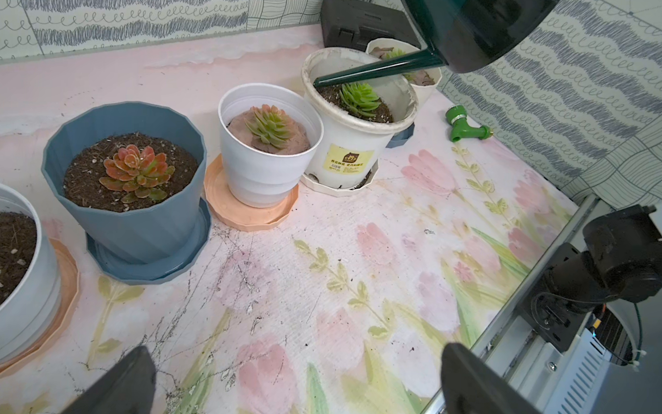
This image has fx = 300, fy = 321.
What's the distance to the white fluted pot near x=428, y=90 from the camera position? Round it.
51 centimetres
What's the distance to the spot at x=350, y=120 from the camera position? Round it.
36 centimetres
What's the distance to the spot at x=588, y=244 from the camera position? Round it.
43 centimetres
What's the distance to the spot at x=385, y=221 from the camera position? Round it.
48 centimetres
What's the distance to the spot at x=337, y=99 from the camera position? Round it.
43 centimetres
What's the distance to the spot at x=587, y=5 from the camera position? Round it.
60 centimetres
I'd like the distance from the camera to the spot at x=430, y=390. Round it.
37 centimetres
